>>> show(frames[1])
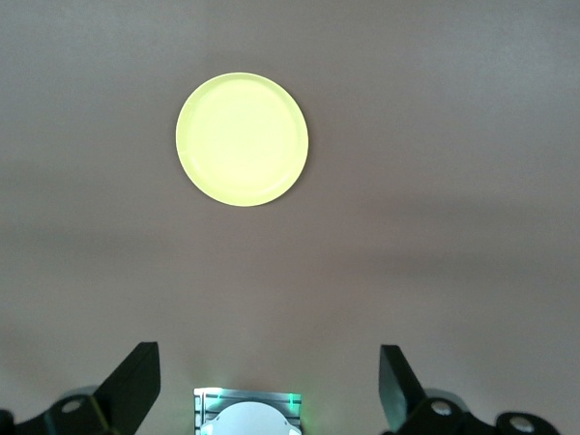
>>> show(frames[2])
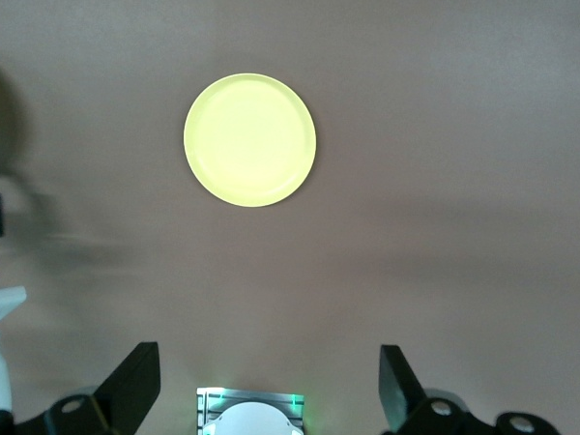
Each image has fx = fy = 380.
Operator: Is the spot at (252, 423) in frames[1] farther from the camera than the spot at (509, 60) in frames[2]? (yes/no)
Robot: yes
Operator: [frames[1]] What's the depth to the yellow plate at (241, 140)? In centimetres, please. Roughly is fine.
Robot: about 54 centimeters
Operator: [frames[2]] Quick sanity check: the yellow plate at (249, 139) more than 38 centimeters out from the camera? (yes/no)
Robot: yes
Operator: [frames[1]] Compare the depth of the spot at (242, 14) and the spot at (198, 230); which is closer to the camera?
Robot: the spot at (242, 14)
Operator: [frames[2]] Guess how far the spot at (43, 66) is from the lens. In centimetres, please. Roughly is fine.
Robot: about 52 centimeters
